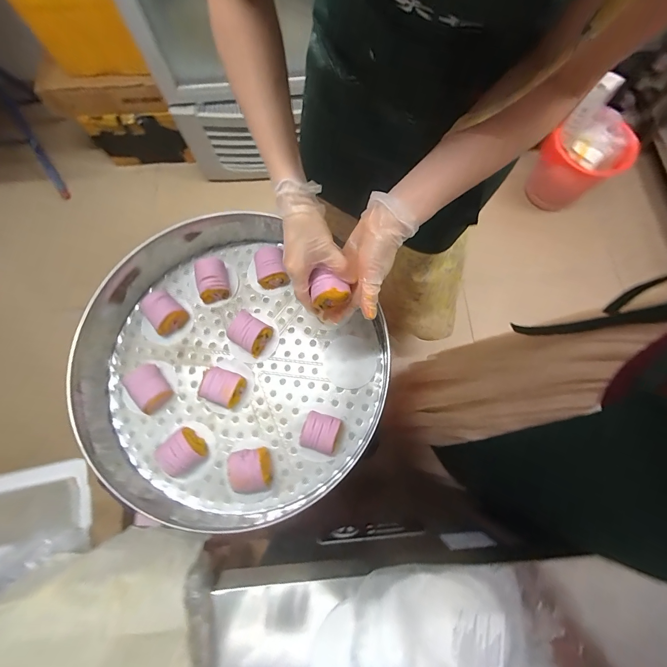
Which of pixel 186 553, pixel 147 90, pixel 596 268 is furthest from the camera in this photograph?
pixel 596 268

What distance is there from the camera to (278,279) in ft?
2.01

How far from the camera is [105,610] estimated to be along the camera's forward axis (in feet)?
1.59

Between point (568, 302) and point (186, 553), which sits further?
point (568, 302)

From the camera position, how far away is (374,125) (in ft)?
1.50

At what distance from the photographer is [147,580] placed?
522mm

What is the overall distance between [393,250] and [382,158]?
6.92 inches

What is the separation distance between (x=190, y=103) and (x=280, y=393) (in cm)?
99.7

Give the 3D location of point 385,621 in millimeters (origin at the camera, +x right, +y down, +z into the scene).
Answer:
(49, 274, 310)

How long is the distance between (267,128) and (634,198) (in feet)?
5.49

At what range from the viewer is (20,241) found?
1.37 meters

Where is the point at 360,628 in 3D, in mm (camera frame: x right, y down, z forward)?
(26, 291, 322)

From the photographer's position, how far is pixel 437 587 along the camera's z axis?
32.3 cm

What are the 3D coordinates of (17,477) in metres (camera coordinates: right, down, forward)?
(-0.760, 0.347, 0.786)

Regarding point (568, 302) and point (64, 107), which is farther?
point (568, 302)

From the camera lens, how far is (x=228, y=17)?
32.5cm

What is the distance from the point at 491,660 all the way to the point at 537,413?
0.24 m

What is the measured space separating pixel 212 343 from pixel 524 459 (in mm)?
535

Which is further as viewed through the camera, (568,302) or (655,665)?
(568,302)

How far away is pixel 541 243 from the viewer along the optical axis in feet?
5.02

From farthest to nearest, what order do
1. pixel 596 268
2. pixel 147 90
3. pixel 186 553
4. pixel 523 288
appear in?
1. pixel 523 288
2. pixel 596 268
3. pixel 147 90
4. pixel 186 553

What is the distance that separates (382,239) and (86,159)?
152.6 cm

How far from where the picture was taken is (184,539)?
58.5 centimetres
